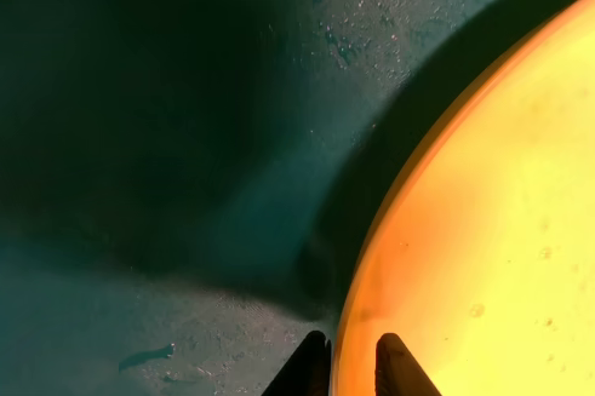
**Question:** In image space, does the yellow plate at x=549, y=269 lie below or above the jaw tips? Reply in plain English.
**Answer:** The yellow plate at x=549, y=269 appears above the jaw tips in the frame.

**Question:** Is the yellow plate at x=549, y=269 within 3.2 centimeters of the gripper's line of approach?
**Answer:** No.

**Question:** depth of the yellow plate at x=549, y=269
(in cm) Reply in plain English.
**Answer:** Its depth is about 11.0 centimeters.

